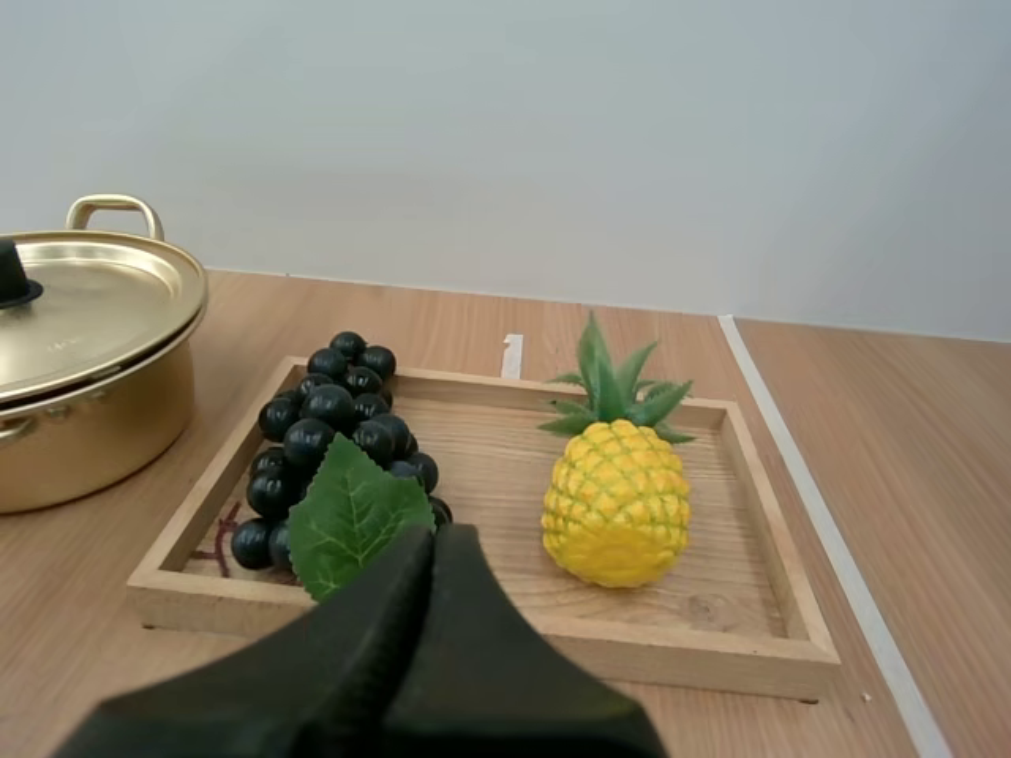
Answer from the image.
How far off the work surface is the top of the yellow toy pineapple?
6.6 centimeters.
